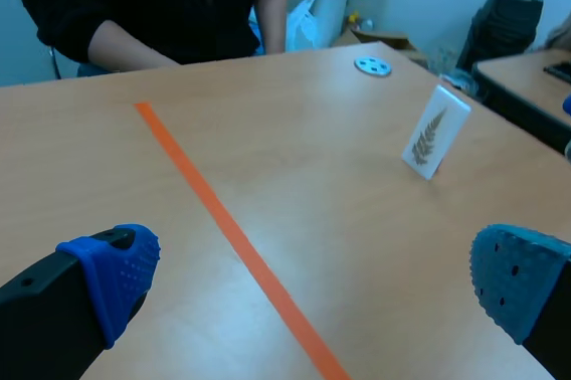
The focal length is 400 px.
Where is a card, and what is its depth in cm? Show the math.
Position in the image: (446, 113)
Edge pixels: (417, 171), (454, 95)
Size in the image = sqrt((454 - 417)^2 + (171 - 95)^2) = 85 px
Real size: about 10.7 cm
Distance = focal length * real size / size in the image = 400 * 10.7 / 85 = 50.4 cm
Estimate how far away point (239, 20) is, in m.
0.83
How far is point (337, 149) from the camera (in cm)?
54.7
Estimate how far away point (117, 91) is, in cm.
55.4
